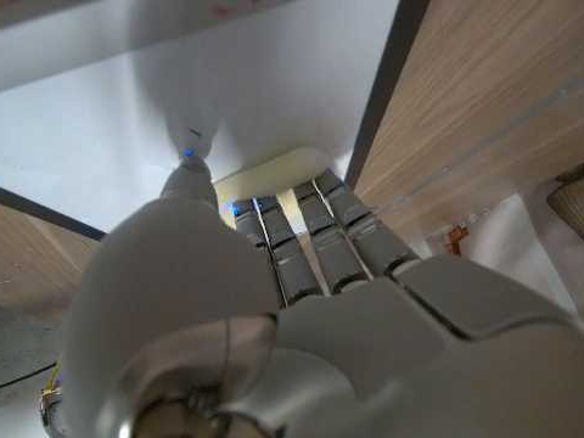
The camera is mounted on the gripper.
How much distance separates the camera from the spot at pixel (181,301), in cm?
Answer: 4.5 cm
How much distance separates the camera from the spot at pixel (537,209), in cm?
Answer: 43.3 cm
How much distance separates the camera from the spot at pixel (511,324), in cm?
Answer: 5.6 cm
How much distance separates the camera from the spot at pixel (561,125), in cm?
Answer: 21.5 cm
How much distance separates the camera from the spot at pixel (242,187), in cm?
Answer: 14.1 cm
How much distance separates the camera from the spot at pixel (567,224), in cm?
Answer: 43.0 cm
